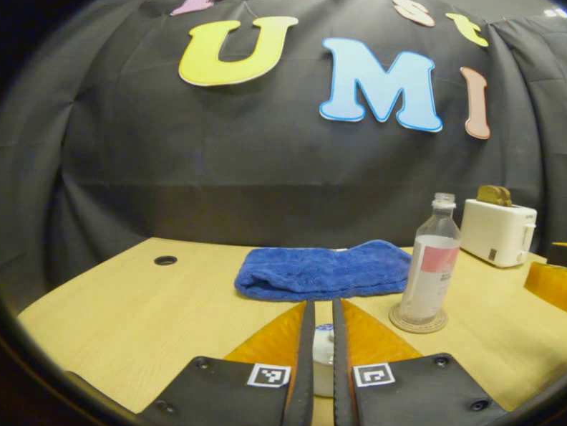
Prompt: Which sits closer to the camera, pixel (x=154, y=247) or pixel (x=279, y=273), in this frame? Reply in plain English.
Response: Between pixel (x=154, y=247) and pixel (x=279, y=273), the lens is nearest to pixel (x=279, y=273).

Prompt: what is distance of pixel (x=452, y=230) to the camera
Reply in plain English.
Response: From where the picture was taken, pixel (x=452, y=230) is about 0.224 metres away.

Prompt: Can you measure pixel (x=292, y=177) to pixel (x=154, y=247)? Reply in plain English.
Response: A straight line from pixel (x=292, y=177) to pixel (x=154, y=247) would be 0.482 metres long.

